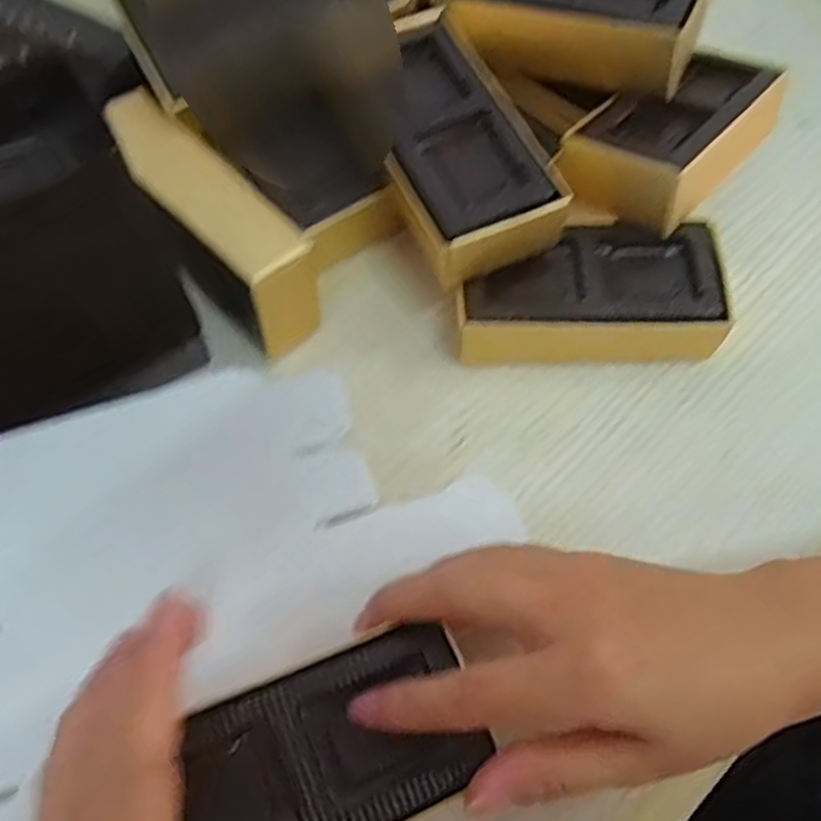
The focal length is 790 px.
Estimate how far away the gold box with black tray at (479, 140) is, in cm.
34.0
